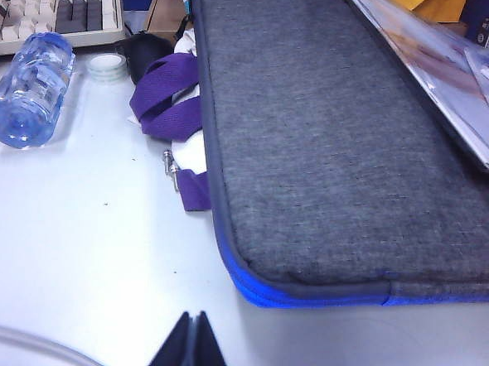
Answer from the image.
**how far from the grey padded sleeve are the gripper tips right now
Write numbers in words.**
Nineteen centimetres

**how far from the bottle are the gripper tips right now
Write numbers in words.**
Thirty centimetres

**how far from the small round lid are the gripper tips right now
Write numbers in words.**
Forty centimetres

